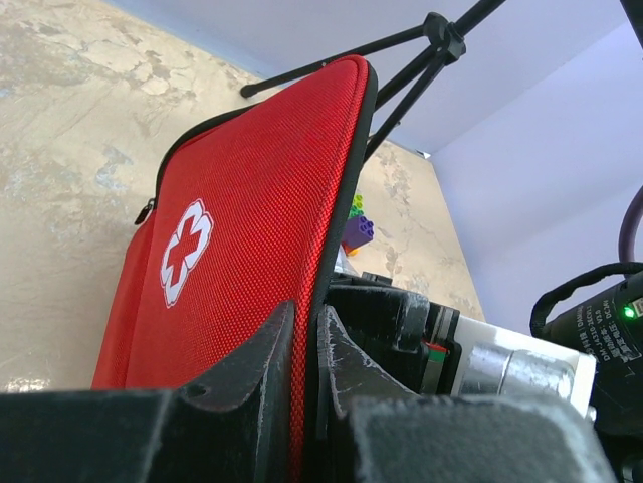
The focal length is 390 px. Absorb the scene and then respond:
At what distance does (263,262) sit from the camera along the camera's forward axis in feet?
0.512

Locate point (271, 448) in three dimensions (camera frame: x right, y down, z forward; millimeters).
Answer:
(-12, 44, 84)

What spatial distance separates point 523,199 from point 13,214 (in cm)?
86.8

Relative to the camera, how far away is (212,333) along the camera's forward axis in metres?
0.161

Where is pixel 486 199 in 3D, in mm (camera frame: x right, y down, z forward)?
(370, -105, 907)

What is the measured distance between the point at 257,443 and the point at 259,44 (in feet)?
2.277

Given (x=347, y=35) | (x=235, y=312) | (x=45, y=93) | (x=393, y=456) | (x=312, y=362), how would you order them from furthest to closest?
(x=347, y=35) → (x=45, y=93) → (x=235, y=312) → (x=312, y=362) → (x=393, y=456)

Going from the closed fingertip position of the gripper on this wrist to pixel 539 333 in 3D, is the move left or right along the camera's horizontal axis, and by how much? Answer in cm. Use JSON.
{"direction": "right", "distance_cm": 10.9}

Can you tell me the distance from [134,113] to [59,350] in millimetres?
285

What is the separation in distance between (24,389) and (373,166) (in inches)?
25.75

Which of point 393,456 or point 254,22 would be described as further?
point 254,22

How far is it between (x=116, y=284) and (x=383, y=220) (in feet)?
1.586

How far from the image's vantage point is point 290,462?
4.20 inches

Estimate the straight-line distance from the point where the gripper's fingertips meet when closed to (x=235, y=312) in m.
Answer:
0.030

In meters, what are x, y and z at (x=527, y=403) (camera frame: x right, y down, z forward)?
(0.017, 0.014, 0.033)

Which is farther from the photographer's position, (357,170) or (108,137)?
(108,137)

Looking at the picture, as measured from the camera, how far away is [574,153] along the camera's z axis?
30.99 inches

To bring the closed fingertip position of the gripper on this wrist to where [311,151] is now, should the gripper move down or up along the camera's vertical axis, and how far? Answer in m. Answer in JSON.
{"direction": "up", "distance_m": 0.065}

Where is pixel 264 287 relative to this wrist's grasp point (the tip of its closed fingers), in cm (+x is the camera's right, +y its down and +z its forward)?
(-1.6, -0.8, 0.3)

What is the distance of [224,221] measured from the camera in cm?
18.7

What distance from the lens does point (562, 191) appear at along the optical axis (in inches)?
31.22

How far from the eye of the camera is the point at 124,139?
0.443 m

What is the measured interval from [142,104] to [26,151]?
15.1 cm

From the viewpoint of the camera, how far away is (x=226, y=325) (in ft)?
0.514

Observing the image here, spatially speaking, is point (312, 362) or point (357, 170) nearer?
point (312, 362)

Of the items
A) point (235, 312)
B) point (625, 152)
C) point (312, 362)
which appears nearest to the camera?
point (312, 362)

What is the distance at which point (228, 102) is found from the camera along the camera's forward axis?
0.587 metres
